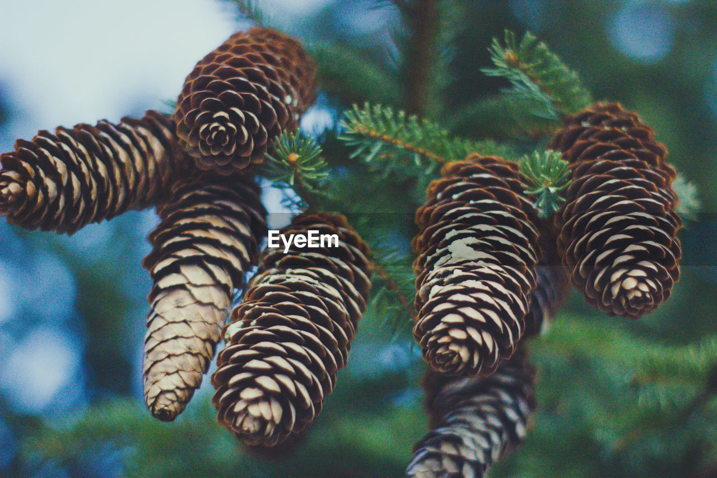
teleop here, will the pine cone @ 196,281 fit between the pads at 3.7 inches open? yes
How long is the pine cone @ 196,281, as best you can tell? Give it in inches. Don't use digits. four inches
